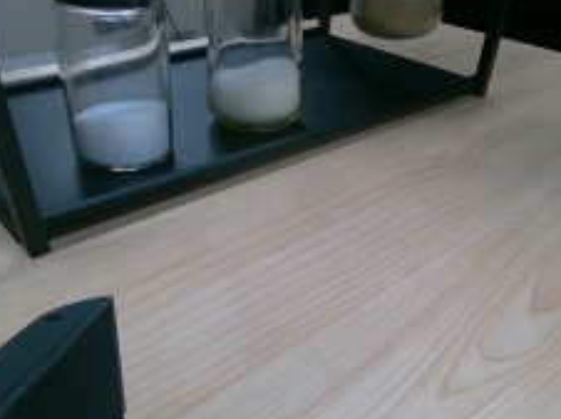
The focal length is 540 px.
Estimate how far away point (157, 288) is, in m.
0.245
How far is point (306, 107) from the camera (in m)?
0.407
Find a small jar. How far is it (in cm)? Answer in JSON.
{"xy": [115, 65], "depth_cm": 28.3}
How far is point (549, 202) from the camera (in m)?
0.331
